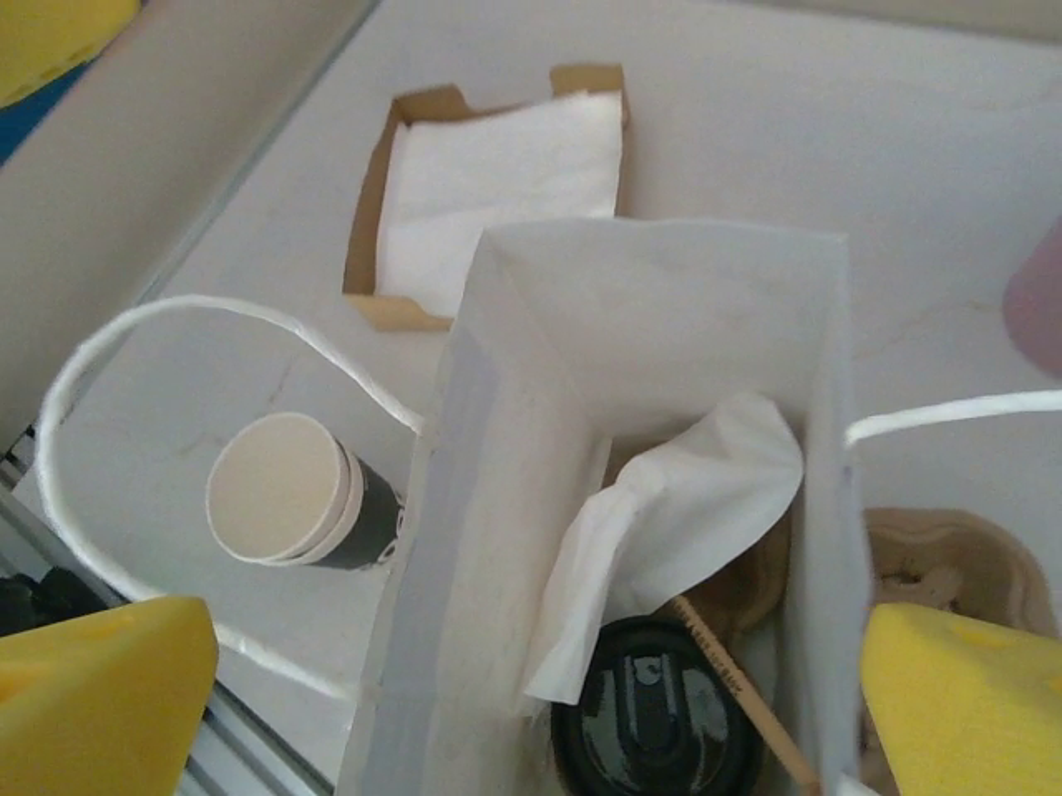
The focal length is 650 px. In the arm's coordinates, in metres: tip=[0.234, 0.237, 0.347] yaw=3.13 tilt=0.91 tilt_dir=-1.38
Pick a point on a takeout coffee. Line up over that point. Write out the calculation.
Takeout coffee: pixel (659, 717)
Where the gripper would land: (657, 666)
Error right in the image ≈ -0.001 m
Error up in the image ≈ -0.019 m
Image right, in the arm's axes = (cos(yaw), sin(yaw)) = (cos(3.13), sin(3.13)) = (-1.000, 0.012)
Image up, in the arm's axes = (-sin(yaw), cos(yaw)) = (-0.012, -1.000)
Move = error right × image right + error up × image up = -0.001 × (-1.000, 0.012) + (-0.019) × (-0.012, -1.000) = (0.001, 0.019) m
Goal = tip + move = (0.234, 0.237) + (0.001, 0.019) = (0.235, 0.256) m
Distance to move = √(0.001² + 0.019²) = 0.019 m
Lined up already (within 0.02 m)? 0.019 < 0.02, so yes
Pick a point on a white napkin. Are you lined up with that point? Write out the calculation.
White napkin: pixel (679, 523)
Where the gripper would land: (657, 666)
Error right in the image ≈ 0.013 m
Error up in the image ≈ 0.060 m
Image right, in the arm's axes = (cos(yaw), sin(yaw)) = (cos(3.13), sin(3.13)) = (-1.000, 0.012)
Image up, in the arm's axes = (-sin(yaw), cos(yaw)) = (-0.012, -1.000)
Move = error right × image right + error up × image up = 0.013 × (-1.000, 0.012) + 0.060 × (-0.012, -1.000) = (-0.014, -0.060) m
Goal = tip + move = (0.234, 0.237) + (-0.014, -0.060) = (0.220, 0.177) m
Distance to move = √((-0.014)² + (-0.060)²) = 0.062 m
Lined up (within 0.02 m)? 0.062 ≥ 0.02, so no
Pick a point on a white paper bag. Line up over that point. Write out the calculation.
White paper bag: pixel (498, 498)
Where the gripper would land: (657, 666)
Error right in the image ≈ -0.050 m
Error up in the image ≈ 0.057 m
Image right, in the arm's axes = (cos(yaw), sin(yaw)) = (cos(3.13), sin(3.13)) = (-1.000, 0.012)
Image up, in the arm's axes = (-sin(yaw), cos(yaw)) = (-0.012, -1.000)
Move = error right × image right + error up × image up = -0.050 × (-1.000, 0.012) + 0.057 × (-0.012, -1.000) = (0.049, -0.058) m
Goal = tip + move = (0.234, 0.237) + (0.049, -0.058) = (0.283, 0.179) m
Distance to move = √(0.049² + (-0.058)²) = 0.076 m
Lined up already (within 0.02 m)? 0.076 ≥ 0.02, so no
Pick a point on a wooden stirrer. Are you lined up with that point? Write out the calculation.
Wooden stirrer: pixel (749, 700)
Where the gripper would land: (657, 666)
Error right in the image ≈ 0.034 m
Error up in the image ≈ -0.013 m
Image right, in the arm's axes = (cos(yaw), sin(yaw)) = (cos(3.13), sin(3.13)) = (-1.000, 0.012)
Image up, in the arm's axes = (-sin(yaw), cos(yaw)) = (-0.012, -1.000)
Move = error right × image right + error up × image up = 0.034 × (-1.000, 0.012) + (-0.013) × (-0.012, -1.000) = (-0.034, 0.013) m
Goal = tip + move = (0.234, 0.237) + (-0.034, 0.013) = (0.200, 0.250) m
Distance to move = √((-0.034)² + 0.013²) = 0.036 m
Lined up (within 0.02 m)? 0.036 ≥ 0.02, so no
